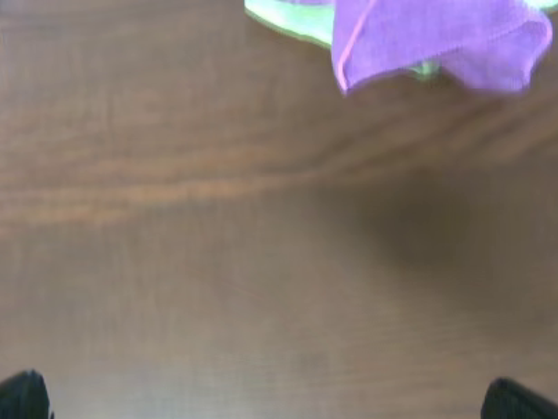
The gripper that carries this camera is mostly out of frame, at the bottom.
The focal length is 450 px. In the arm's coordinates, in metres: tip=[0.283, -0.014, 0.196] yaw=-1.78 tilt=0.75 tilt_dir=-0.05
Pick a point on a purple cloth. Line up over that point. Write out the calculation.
Purple cloth: at (484, 36)
Spot straight below the gripper: (308, 399)
Offset right in the image ≈ 0.124 m
Offset up in the image ≈ 0.226 m
Image right, in the arm's axes = (cos(yaw), sin(yaw)) = (cos(-1.78), sin(-1.78)) = (-0.208, -0.978)
Image up, in the arm's axes = (-sin(yaw), cos(yaw)) = (0.978, -0.208)
Move = offset right · image right + offset up · image up = 0.124 · (-0.208, -0.978) + 0.226 · (0.978, -0.208) = (0.195, -0.168) m
Goal = tip + move = (0.283, -0.014) + (0.195, -0.168) = (0.478, -0.182) m
Length of the move = √(0.195² + (-0.168)²) = 0.257 m
Lined up already (within 0.02 m)? 0.257 ≥ 0.02, so no
